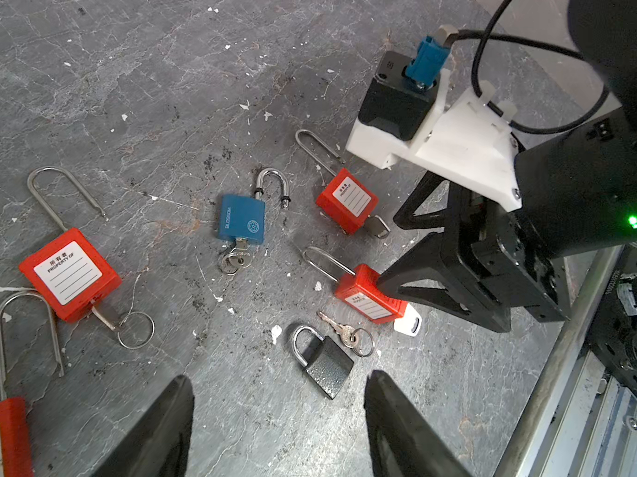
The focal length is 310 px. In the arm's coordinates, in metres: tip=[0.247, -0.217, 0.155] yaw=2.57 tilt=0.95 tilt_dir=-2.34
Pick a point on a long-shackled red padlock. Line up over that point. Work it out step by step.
Long-shackled red padlock: pixel (344, 200)
Going straight down, the gripper lands at: (223, 390)
Error right in the image ~ 0.095 m
Error up in the image ~ 0.142 m
Image right, in the arm's axes = (cos(yaw), sin(yaw)) = (cos(2.57), sin(2.57)) = (-0.841, 0.541)
Image up, in the arm's axes = (-sin(yaw), cos(yaw)) = (-0.541, -0.841)
Move = error right * image right + error up * image up = 0.095 * (-0.841, 0.541) + 0.142 * (-0.541, -0.841) = (-0.157, -0.068) m
Target = tip + move = (0.247, -0.217) + (-0.157, -0.068) = (0.090, -0.285) m
Distance to move = sqrt((-0.157)**2 + (-0.068)**2) = 0.171 m
Lined up before the move (within 0.02 m)? 0.171 >= 0.02, so no
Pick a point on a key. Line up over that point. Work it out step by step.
Key: pixel (344, 329)
Going straight down, the gripper lands at: (223, 390)
Error right in the image ~ 0.096 m
Error up in the image ~ 0.041 m
Image right, in the arm's axes = (cos(yaw), sin(yaw)) = (cos(2.57), sin(2.57)) = (-0.841, 0.541)
Image up, in the arm's axes = (-sin(yaw), cos(yaw)) = (-0.541, -0.841)
Move = error right * image right + error up * image up = 0.096 * (-0.841, 0.541) + 0.041 * (-0.541, -0.841) = (-0.103, 0.017) m
Target = tip + move = (0.247, -0.217) + (-0.103, 0.017) = (0.144, -0.200) m
Distance to move = sqrt((-0.103)**2 + 0.017**2) = 0.104 m
Lined up before the move (within 0.02 m)? 0.104 >= 0.02, so no
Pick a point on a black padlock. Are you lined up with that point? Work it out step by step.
Black padlock: pixel (329, 368)
Going straight down, the gripper lands at: (223, 390)
Error right in the image ~ 0.075 m
Error up in the image ~ 0.013 m
Image right, in the arm's axes = (cos(yaw), sin(yaw)) = (cos(2.57), sin(2.57)) = (-0.841, 0.541)
Image up, in the arm's axes = (-sin(yaw), cos(yaw)) = (-0.541, -0.841)
Move = error right * image right + error up * image up = 0.075 * (-0.841, 0.541) + 0.013 * (-0.541, -0.841) = (-0.070, 0.030) m
Target = tip + move = (0.247, -0.217) + (-0.070, 0.030) = (0.177, -0.187) m
Distance to move = sqrt((-0.070)**2 + 0.030**2) = 0.076 m
Lined up (within 0.02 m)? 0.076 >= 0.02, so no
